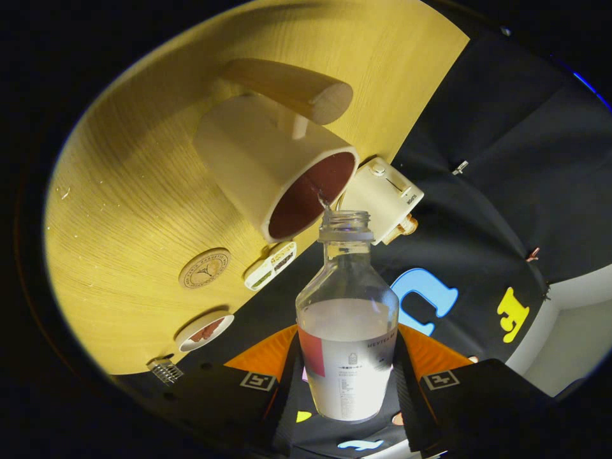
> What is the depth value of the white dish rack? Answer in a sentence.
I don't see any white dish rack in this image.
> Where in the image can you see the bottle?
347,332
